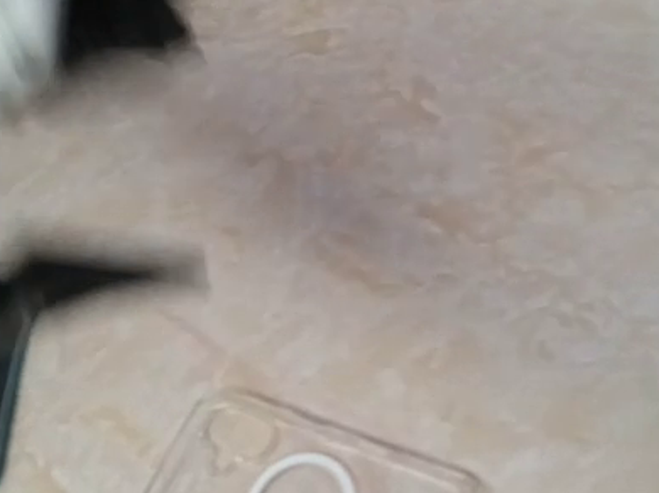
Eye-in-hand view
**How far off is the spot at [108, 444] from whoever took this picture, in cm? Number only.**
44.2

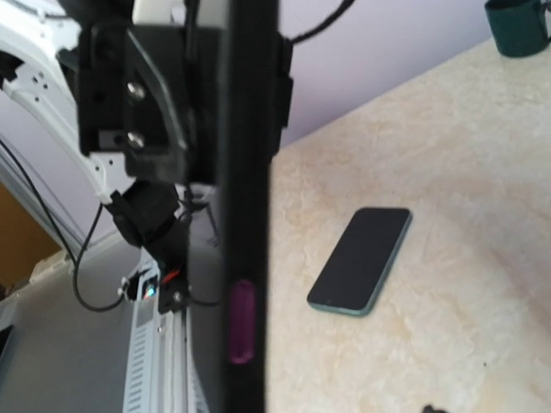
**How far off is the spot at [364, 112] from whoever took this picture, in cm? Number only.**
71.5

